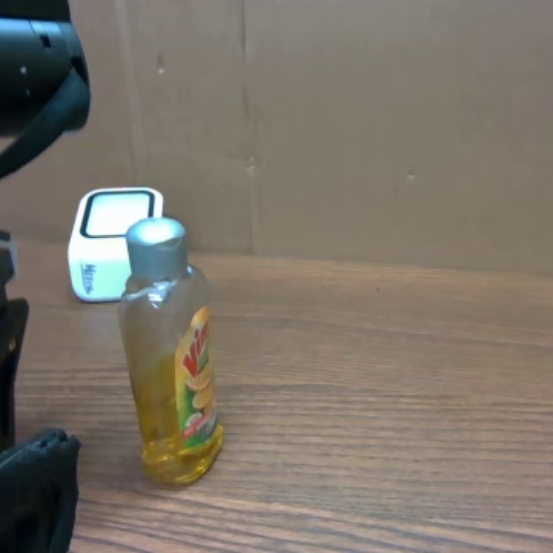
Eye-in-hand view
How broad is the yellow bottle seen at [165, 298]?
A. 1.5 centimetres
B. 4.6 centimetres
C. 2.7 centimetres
B.
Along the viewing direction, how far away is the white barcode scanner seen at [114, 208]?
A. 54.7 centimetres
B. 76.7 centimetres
A.
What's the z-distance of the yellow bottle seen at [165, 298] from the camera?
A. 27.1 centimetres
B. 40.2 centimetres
A.
